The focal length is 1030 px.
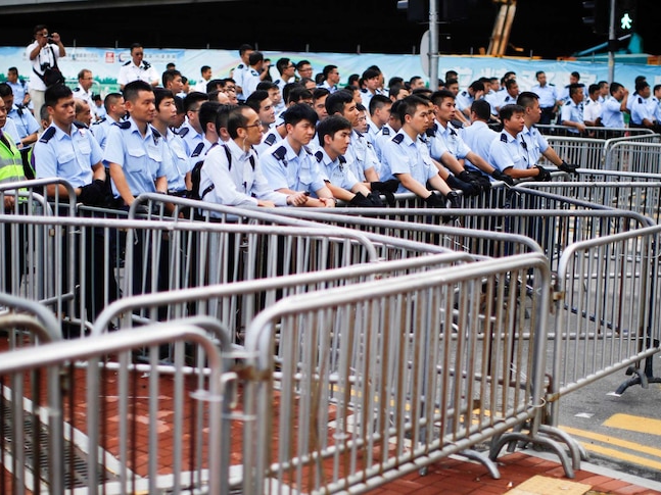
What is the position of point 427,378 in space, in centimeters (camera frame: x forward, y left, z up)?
(459, -43, -58)

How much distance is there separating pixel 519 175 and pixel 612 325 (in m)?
4.67

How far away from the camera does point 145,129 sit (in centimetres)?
871

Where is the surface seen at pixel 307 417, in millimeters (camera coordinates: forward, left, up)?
(3924, 89, -647)

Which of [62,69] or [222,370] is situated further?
[62,69]

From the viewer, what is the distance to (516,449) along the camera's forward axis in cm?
598

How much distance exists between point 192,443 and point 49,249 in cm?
324

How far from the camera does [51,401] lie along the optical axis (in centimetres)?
310

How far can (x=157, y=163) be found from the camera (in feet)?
29.0

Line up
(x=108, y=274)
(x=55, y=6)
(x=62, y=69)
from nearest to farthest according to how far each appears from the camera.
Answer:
(x=108, y=274)
(x=62, y=69)
(x=55, y=6)

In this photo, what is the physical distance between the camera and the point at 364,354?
4.12 metres

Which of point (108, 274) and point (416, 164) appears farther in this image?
point (416, 164)

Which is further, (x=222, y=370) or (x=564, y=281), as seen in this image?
(x=564, y=281)

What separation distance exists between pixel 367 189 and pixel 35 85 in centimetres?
1073

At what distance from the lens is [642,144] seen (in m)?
14.2

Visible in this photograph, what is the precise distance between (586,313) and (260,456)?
3.19 metres

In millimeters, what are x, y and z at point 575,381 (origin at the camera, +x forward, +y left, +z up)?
(6092, -1445, -789)

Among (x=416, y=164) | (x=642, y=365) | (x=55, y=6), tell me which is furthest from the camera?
(x=55, y=6)

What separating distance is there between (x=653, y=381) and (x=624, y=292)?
3.30 feet

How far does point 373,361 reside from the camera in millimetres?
4172

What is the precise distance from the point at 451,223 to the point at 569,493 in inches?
156

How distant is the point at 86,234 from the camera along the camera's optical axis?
7.56 m

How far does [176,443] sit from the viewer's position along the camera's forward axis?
3.48m
